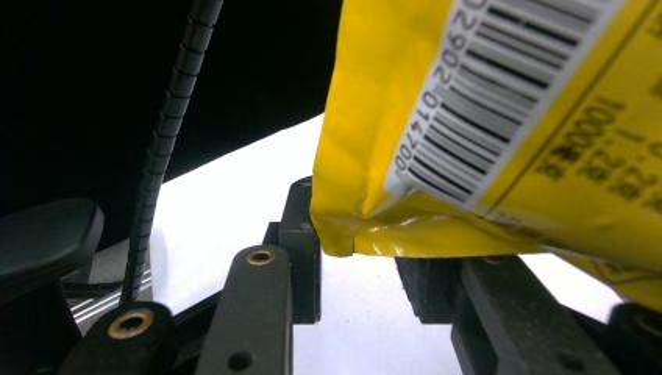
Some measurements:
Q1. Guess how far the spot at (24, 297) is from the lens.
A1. 26.0 cm.

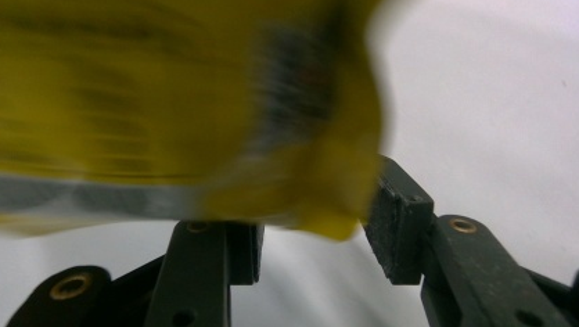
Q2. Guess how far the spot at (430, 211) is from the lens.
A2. 6.9 cm.

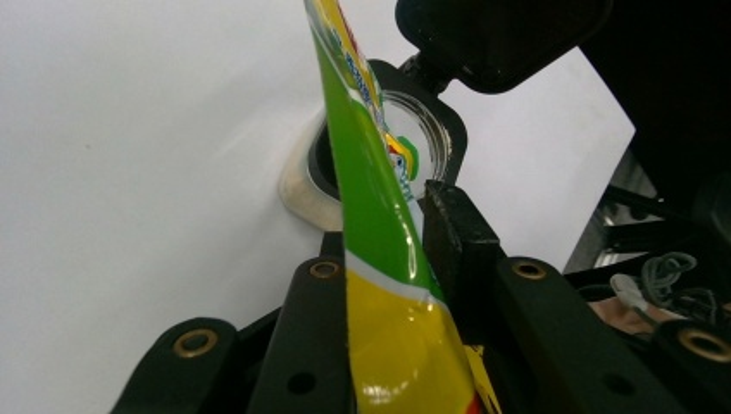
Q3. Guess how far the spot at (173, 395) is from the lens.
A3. 5.1 cm.

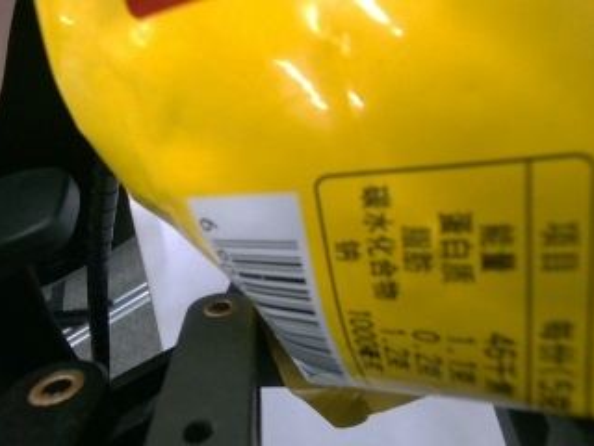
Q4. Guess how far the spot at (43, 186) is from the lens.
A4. 27.3 cm.

